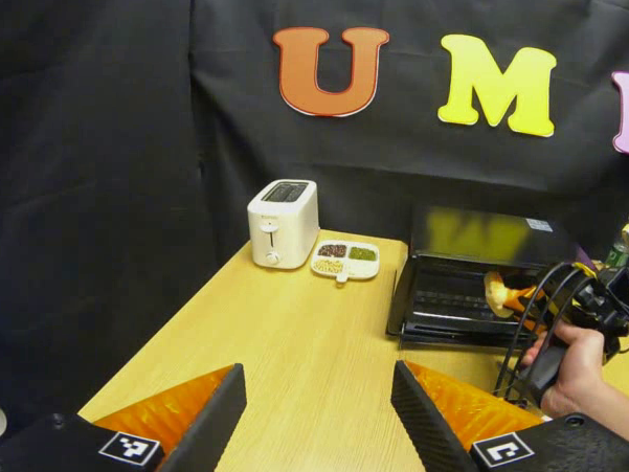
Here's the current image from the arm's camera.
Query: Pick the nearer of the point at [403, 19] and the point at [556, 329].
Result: The point at [556, 329]
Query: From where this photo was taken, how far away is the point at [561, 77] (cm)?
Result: 62.2 cm
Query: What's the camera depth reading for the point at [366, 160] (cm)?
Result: 86.2 cm
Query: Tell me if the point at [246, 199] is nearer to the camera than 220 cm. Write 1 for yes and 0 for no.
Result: 1
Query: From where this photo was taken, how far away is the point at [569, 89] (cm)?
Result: 62.6 cm
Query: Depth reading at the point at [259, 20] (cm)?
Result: 74.3 cm
